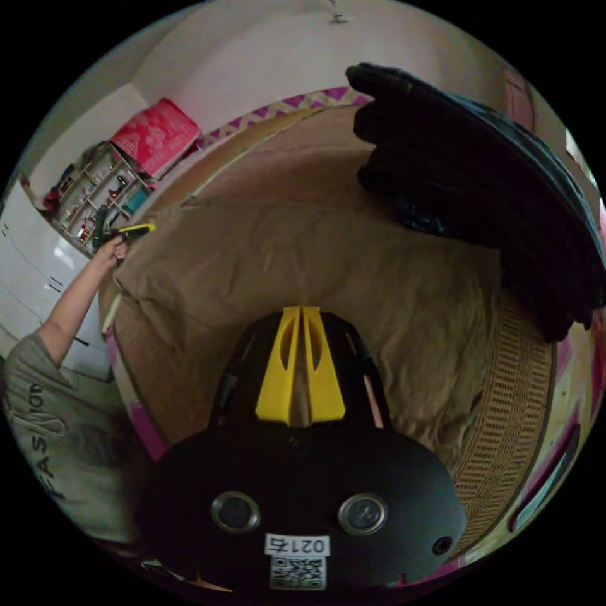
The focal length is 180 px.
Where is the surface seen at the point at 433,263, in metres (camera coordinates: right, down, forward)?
(0.157, -0.054, 0.177)

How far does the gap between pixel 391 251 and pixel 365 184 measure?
0.163m

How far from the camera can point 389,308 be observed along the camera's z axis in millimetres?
173

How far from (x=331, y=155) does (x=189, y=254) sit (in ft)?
1.475

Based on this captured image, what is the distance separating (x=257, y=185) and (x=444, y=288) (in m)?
0.492

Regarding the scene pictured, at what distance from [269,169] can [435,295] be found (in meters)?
0.561

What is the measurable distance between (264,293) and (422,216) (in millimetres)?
244

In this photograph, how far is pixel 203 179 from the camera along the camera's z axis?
2.199 feet

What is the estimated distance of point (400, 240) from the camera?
0.204 metres

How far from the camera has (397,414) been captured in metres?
0.131

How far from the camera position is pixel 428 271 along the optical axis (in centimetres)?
17.5

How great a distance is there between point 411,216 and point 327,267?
150 millimetres

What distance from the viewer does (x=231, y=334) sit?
213 mm

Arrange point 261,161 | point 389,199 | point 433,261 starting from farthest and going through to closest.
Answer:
point 261,161 → point 389,199 → point 433,261

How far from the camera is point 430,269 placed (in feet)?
0.575

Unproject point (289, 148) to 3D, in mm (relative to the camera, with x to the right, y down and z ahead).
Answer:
(-53, -602, 507)

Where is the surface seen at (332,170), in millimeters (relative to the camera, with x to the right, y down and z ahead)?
(68, -324, 341)

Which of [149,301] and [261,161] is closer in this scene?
[149,301]

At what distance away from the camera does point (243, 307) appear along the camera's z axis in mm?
223

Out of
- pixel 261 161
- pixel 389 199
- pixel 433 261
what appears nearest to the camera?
pixel 433 261

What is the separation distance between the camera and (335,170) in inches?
13.26

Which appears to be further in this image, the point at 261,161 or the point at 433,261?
the point at 261,161
